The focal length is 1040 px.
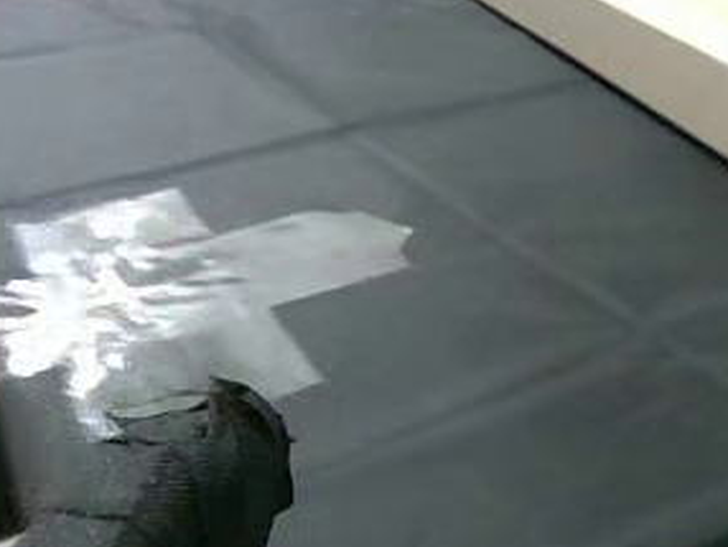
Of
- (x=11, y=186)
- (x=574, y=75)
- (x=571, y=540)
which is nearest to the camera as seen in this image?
(x=571, y=540)

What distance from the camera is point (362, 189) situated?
0.38 m

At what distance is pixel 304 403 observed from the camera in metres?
0.26

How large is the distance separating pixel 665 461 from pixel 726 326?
0.07m

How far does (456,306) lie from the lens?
0.30 meters

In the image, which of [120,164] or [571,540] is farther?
[120,164]

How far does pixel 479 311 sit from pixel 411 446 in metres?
0.07

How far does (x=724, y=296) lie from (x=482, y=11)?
1.147ft

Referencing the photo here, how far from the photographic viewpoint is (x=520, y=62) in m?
0.51

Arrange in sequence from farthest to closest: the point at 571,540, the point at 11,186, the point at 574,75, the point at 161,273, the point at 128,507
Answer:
1. the point at 574,75
2. the point at 11,186
3. the point at 161,273
4. the point at 571,540
5. the point at 128,507

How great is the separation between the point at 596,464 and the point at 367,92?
11.28 inches

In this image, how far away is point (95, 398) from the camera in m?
0.27

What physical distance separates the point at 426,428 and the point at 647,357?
64 mm

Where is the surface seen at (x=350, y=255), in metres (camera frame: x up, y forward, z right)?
(0.005, 0.336, -0.003)

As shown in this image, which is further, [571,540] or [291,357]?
[291,357]

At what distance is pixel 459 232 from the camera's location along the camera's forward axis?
0.34 m

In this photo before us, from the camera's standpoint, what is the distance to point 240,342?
0.29m

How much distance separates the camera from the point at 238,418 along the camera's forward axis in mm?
95

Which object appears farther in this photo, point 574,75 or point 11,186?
point 574,75

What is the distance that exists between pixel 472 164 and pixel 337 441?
0.18 m

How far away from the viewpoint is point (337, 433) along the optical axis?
250mm

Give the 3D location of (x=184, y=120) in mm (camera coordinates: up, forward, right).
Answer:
(65, 467, -74)

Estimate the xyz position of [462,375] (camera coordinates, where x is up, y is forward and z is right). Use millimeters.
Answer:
(-26, 267, 26)
